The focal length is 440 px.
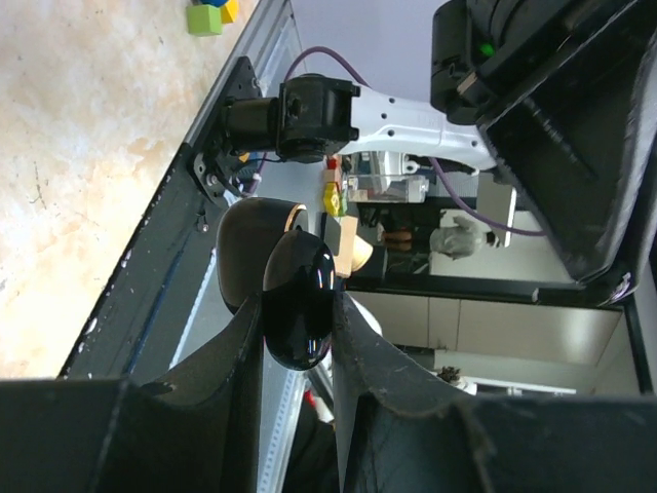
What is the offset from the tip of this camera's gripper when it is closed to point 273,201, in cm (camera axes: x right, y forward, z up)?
(-1.0, 0.7, 3.5)

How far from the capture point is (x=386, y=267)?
4728mm

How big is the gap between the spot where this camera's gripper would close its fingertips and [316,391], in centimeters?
85.6

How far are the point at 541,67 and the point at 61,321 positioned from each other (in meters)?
0.332

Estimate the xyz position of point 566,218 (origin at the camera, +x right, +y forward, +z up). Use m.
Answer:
(0.089, 0.172, 0.011)

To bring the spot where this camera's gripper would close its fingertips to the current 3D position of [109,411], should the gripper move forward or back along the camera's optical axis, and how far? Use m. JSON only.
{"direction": "back", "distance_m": 0.117}

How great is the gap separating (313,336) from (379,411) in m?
0.074

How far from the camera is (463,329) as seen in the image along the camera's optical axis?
456.1 centimetres

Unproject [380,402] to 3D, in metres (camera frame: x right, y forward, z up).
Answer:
(0.007, 0.062, -0.022)

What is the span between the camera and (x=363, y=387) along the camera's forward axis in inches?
2.94

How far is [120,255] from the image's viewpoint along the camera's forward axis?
364 mm

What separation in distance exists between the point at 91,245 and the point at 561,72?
32.3cm

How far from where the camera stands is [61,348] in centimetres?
30.8

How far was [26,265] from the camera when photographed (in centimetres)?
27.7

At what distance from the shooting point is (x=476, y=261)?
464.3cm

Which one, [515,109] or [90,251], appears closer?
[515,109]

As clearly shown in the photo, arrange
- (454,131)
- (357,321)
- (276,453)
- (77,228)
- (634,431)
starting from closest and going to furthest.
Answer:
(634,431) → (357,321) → (77,228) → (454,131) → (276,453)

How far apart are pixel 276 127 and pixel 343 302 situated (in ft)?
1.266

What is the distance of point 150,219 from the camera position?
0.398m

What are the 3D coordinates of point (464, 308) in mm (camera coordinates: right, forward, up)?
(1352, 4530, -622)

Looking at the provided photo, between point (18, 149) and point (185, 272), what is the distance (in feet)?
0.690

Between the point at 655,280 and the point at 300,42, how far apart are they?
462.2cm

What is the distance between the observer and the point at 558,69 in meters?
0.182

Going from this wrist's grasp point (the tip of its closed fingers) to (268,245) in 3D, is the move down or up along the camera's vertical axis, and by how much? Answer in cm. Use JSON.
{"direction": "up", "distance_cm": 2.0}

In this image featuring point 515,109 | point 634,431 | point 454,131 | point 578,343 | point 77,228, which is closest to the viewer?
point 634,431

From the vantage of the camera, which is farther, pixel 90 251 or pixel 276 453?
pixel 276 453

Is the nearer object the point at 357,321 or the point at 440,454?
the point at 440,454
